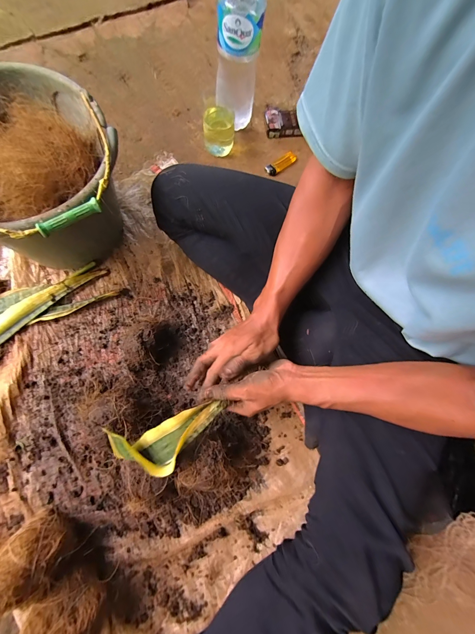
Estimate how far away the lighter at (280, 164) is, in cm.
62.6
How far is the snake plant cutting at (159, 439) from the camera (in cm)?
38.2
